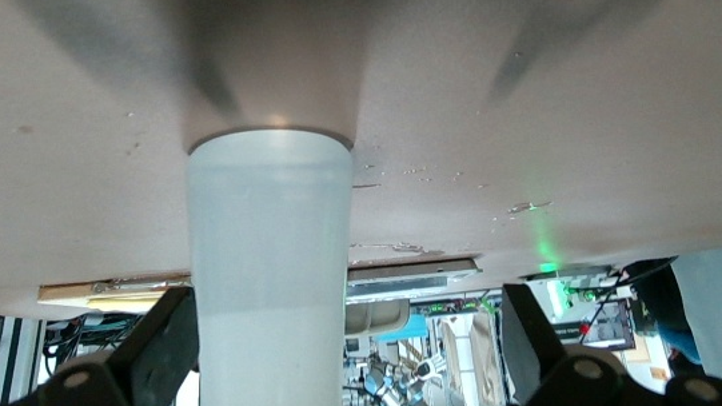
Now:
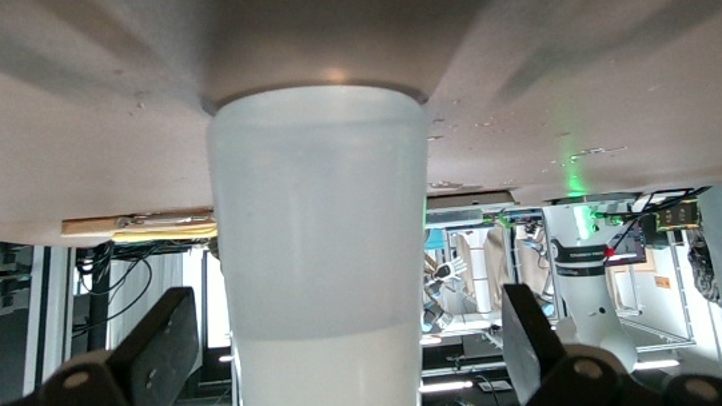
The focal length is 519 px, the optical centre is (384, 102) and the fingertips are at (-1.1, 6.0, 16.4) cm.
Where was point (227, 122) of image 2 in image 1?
[200, 159]
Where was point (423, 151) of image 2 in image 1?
[351, 190]
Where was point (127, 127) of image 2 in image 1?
[122, 167]
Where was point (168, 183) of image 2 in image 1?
[149, 235]
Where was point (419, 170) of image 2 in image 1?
[347, 206]
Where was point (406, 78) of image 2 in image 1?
[335, 123]
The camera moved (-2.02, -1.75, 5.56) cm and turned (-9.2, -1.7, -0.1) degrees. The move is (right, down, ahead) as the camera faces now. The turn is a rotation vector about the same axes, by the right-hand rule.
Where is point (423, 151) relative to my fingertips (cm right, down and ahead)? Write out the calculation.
Same point in image 1: (351, 190)
Lens distortion: small
Without the rotation = (351, 190) rotated by (9.2, 1.7, 0.1) degrees = (367, 106)
Shift in x = 367 - 423 = -56 px
Pixels from centre = 367 - 384 = -17 px
Depth = (focal length * move right - pixels from centre * move ahead) / shift = (519 * (-2.02) - (-17) * 5.56) / (-56) = (-1048.38 - (-94.52)) / (-56) = -953.86 / (-56) = 17.0 cm
Right of the camera = (x - centre x) * depth / focal length = (423 - 384) * 17.0 / 519 = 1.3 cm
Down from the camera = (y - centre y) * depth / focal length = (151 - 102) * 17.0 / 519 = 1.6 cm
Offset = (right, down, depth) - fingertips = (1.3, 1.6, 17.0) - (-1.1, 6.0, 16.4) = (2.4, -4.4, 0.6) cm
Is that point where the fingertips would close? no
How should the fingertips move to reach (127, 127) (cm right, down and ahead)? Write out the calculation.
Same point in image 1: (122, 167)
Lens distortion: small
Without the rotation = (122, 167) rotated by (9.2, 1.7, 0.1) degrees = (143, 83)
Shift in y = 83 - 127 = -44 px
Pixels from centre = 83 - 102 = -19 px
Depth = (focal length * move down - pixels from centre * move ahead) / shift = (519 * (-1.75) - (-19) * 5.56) / (-44) = (-908.25 - (-105.64)) / (-44) = -802.61 / (-44) = 18.2 cm
Right of the camera = (x - centre x) * depth / focal length = (127 - 384) * 18.2 / 519 = -9.0 cm
Down from the camera = (y - centre y) * depth / focal length = (127 - 102) * 18.2 / 519 = 0.9 cm
Offset = (right, down, depth) - fingertips = (-9.0, 0.9, 18.2) - (-1.1, 6.0, 16.4) = (-7.9, -5.1, 1.8) cm
Is that point where the fingertips would close? no
